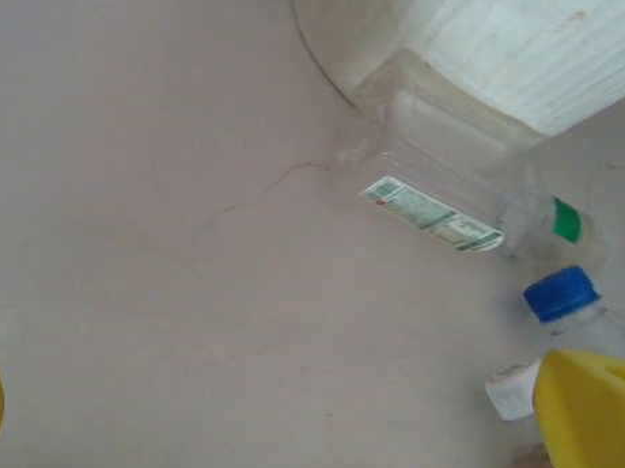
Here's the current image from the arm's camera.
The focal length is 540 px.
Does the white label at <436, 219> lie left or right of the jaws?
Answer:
right
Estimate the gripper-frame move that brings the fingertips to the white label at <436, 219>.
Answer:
8.9 centimetres right, 6.4 centimetres down, 16.9 centimetres forward
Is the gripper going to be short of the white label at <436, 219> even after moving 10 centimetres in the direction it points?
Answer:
yes
